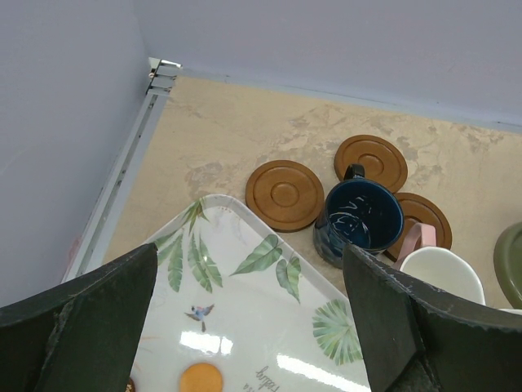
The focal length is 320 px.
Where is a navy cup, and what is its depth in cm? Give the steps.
Location: (361, 214)
Edge pixels: (323, 258), (386, 188)
Size in the image = sqrt((386 - 323)^2 + (258 - 188)^2) = 94 px
Real size ≈ 11.4 cm
Depth = focal length * real size / size in the image = 320 * 11.4 / 94 = 38.8 cm
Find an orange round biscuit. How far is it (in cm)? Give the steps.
Location: (201, 377)
Edge pixels: (181, 377), (222, 377)
Size in the image = 222 - 181 = 41 px
Real size ≈ 4.2 cm
Depth = focal length * real size / size in the image = 320 * 4.2 / 41 = 32.8 cm
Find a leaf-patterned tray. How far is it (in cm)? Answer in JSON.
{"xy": [240, 305], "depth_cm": 37.1}
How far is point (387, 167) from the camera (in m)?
0.47
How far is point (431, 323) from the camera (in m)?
0.07
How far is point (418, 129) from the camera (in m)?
0.53
